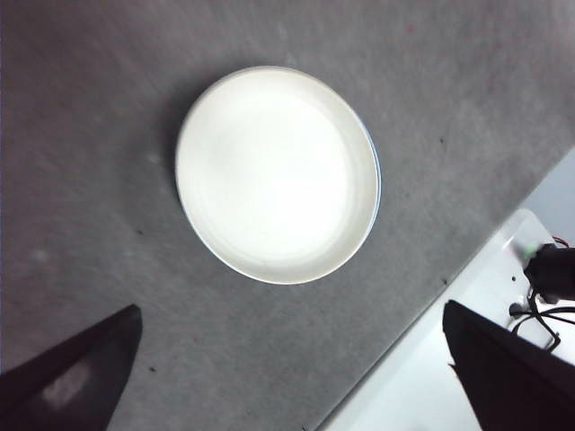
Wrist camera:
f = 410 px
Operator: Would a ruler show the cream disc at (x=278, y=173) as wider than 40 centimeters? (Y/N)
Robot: N
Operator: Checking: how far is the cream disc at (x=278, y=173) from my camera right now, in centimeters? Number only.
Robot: 40.5
